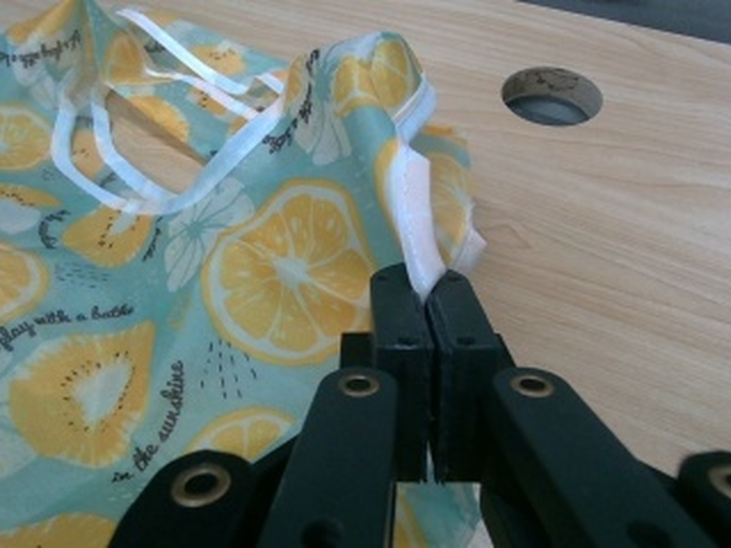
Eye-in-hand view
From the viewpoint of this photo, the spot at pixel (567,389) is 6.9 centimeters away.
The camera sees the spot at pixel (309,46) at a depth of 28.5 centimeters.
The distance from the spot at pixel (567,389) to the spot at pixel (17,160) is 26.6 centimeters.
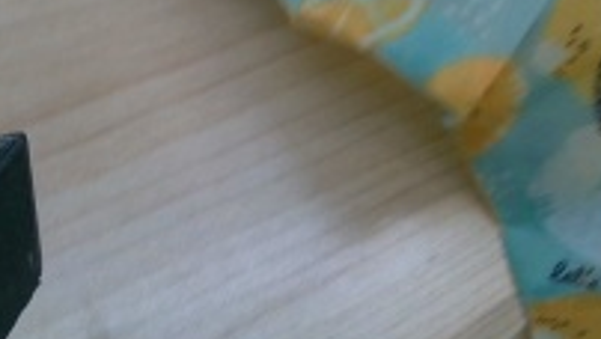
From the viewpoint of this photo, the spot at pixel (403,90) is 19.5 centimeters away.
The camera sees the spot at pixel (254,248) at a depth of 16.7 centimeters.
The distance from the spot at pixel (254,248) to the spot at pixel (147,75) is 5.9 centimeters.
